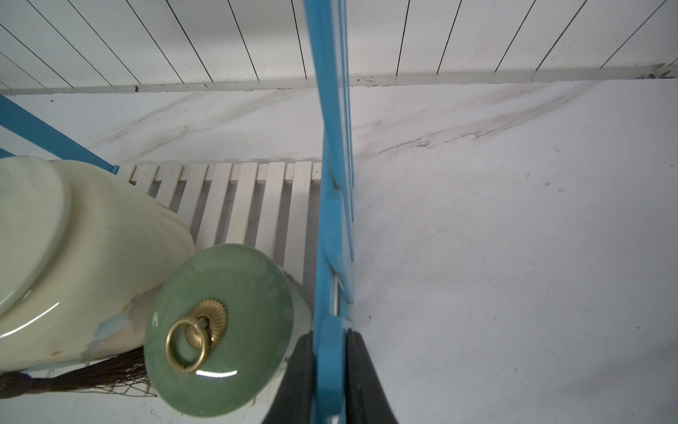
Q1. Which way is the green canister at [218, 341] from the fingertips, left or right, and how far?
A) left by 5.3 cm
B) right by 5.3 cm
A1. A

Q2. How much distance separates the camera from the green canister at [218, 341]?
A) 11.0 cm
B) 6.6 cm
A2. A

